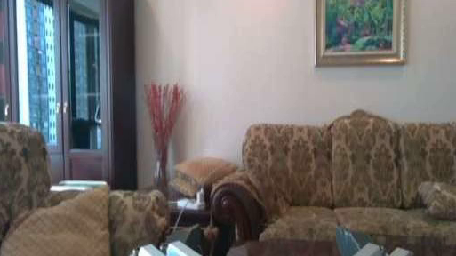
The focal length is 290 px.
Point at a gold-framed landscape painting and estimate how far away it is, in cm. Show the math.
Position in the image: (360, 2)
Edge pixels: (316, 16), (405, 16)
Size in pixels = 405 − 316 = 89 px
Real size ≈ 80.5 cm
Depth = focal length × real size ÷ size in pixels = 290 × 80.5 ÷ 89 = 262.3 cm
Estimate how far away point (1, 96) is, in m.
2.76
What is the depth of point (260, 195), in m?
2.01
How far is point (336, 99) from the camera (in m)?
2.74
